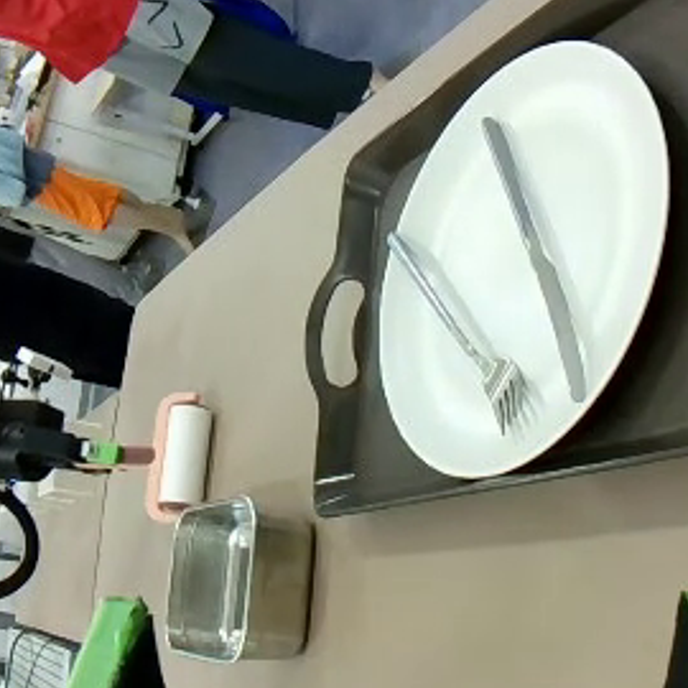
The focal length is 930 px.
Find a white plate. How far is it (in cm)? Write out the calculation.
Location: (577, 113)
Endpoints: (439, 470), (608, 49)
Apparent size = √((608 − 439)² + (470 − 49)²) = 454 px
True size ≈ 25.6 cm
Depth = focal length × true size / apparent size = 930 × 25.6 / 454 = 52.4 cm
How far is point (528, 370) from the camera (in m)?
0.497
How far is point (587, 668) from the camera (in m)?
0.428
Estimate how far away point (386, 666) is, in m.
0.574
